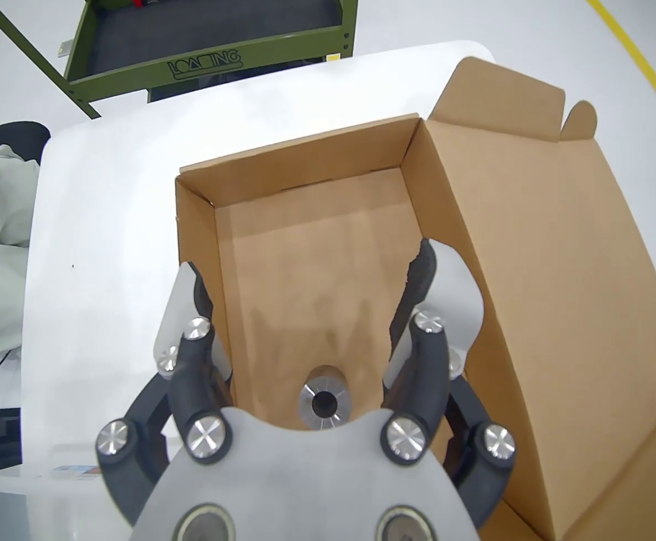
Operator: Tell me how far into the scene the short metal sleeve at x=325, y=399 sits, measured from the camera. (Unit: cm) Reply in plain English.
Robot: The estimated depth of the short metal sleeve at x=325, y=399 from the camera is 19.2 centimeters.
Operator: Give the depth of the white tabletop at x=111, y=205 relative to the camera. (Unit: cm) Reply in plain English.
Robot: In camera coordinates, the white tabletop at x=111, y=205 has a depth of 28.9 centimeters.
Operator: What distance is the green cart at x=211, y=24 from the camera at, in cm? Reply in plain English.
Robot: Looking through the camera, the green cart at x=211, y=24 is about 57.8 centimeters away.
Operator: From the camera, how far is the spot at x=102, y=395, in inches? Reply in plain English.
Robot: The camera is separated from the spot at x=102, y=395 by 9.8 inches.
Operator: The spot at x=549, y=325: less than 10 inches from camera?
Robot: yes
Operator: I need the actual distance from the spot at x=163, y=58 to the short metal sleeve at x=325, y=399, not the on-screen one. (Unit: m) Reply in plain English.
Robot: The short metal sleeve at x=325, y=399 lies at a distance from the spot at x=163, y=58 of about 0.715 meters.
